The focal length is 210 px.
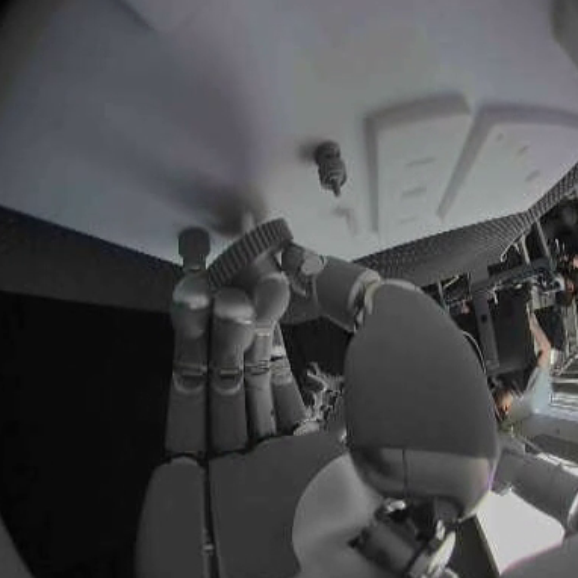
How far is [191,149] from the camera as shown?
77 mm

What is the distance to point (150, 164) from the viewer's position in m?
0.076

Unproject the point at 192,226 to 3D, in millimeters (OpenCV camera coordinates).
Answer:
(-63, -34, 125)

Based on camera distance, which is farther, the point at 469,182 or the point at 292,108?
the point at 469,182

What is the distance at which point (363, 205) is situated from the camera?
13.8 centimetres

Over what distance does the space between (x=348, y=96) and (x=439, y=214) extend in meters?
0.138

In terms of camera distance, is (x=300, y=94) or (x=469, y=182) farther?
(x=469, y=182)

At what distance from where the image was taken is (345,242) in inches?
7.61

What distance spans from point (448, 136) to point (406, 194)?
0.153 feet

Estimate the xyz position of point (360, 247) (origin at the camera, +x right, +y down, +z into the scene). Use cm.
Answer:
(7.6, -3.7, 20.9)

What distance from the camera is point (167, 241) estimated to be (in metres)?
0.131

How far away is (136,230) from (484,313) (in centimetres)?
123.4

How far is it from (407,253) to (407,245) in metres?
0.030

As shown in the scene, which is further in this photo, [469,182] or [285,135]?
[469,182]

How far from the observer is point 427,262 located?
31.0 centimetres

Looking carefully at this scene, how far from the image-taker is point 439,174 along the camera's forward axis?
3.97 inches

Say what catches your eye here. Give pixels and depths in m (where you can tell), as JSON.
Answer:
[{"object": "toothed gear", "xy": [253, 247]}, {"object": "small peg", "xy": [329, 168], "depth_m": 0.088}]

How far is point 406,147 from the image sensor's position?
0.083 meters
